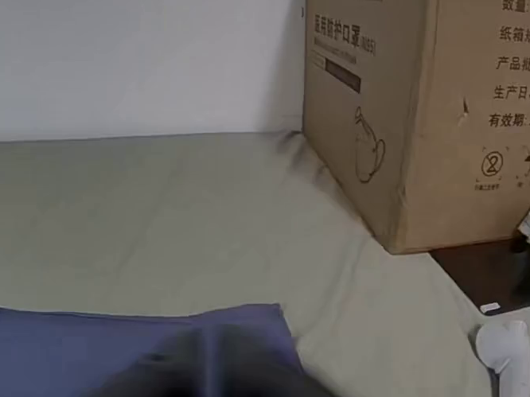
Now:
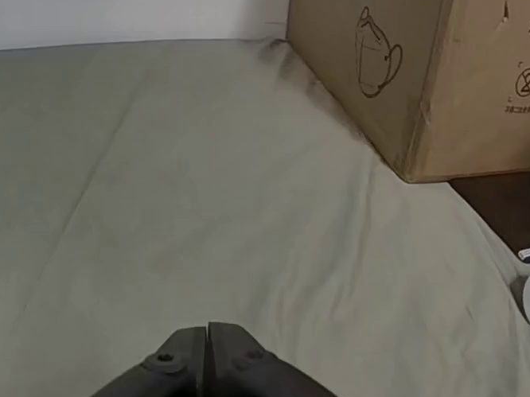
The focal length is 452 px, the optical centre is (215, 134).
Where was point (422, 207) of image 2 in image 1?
[400, 273]
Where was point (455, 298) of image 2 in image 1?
[417, 344]
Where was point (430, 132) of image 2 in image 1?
[407, 212]
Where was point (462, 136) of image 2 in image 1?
[438, 213]
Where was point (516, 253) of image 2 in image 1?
[479, 307]
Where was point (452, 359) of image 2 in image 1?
[407, 389]
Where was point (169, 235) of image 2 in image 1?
[191, 295]
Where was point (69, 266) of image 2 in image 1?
[113, 316]
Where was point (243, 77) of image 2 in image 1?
[259, 167]
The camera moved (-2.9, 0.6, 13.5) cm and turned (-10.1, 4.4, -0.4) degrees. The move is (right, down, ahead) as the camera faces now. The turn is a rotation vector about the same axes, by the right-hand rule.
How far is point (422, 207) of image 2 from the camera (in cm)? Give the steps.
Same point in image 1: (400, 273)
Lens distortion: too large to triangulate
Depth ≈ 48.6 cm
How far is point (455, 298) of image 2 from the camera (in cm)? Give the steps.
Same point in image 1: (417, 344)
Lens distortion: too large to triangulate
Depth ≈ 36.3 cm
